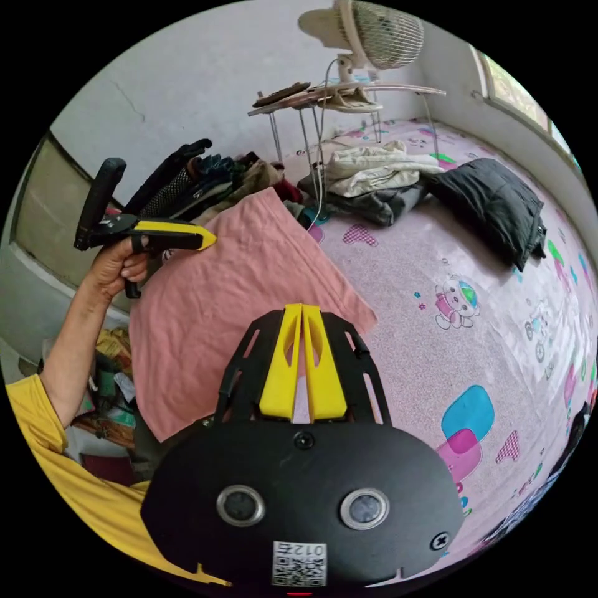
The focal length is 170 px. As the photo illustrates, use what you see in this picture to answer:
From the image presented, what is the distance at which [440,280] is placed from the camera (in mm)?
376

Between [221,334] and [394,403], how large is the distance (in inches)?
14.32

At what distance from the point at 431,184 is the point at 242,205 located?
2.074 feet

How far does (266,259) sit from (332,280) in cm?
10.7

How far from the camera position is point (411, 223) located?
1.555 feet

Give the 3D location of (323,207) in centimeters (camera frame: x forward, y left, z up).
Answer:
(57.2, -8.9, 35.3)

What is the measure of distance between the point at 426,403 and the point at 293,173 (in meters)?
1.118

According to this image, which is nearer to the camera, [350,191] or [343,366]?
[343,366]

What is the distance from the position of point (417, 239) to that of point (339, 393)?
22.48 inches

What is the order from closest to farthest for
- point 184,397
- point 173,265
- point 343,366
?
1. point 343,366
2. point 184,397
3. point 173,265

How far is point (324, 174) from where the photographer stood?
1.794ft

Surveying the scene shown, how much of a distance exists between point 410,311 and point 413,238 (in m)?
0.247

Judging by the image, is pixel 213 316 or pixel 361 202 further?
pixel 361 202

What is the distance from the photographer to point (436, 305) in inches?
14.04

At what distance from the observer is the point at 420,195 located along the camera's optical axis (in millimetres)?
455

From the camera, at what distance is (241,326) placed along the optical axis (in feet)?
0.778

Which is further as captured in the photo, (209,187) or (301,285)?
(209,187)

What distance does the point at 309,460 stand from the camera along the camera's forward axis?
0.126ft

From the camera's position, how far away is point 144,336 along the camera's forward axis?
26.5cm

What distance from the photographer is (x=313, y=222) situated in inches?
22.90

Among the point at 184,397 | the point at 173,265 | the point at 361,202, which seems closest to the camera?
the point at 184,397

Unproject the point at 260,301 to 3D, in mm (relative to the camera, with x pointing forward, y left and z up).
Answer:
(244, 55, 6)

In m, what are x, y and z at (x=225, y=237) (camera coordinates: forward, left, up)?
(0.298, 0.139, 0.129)
